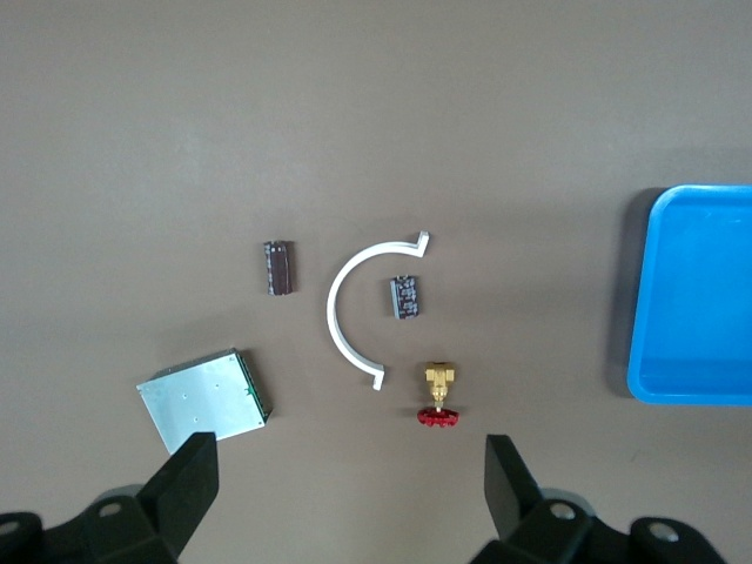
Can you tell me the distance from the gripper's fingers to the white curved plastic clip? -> approx. 0.377 metres
